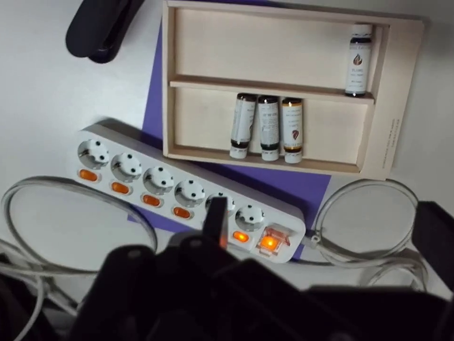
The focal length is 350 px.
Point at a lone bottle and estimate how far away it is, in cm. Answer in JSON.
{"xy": [358, 67], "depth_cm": 40.7}
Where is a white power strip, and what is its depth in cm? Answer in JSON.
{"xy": [157, 183], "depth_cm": 45.3}
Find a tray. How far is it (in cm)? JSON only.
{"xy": [400, 90], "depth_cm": 41.1}
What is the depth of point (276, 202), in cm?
46.4
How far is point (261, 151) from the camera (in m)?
0.450
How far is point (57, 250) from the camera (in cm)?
52.1
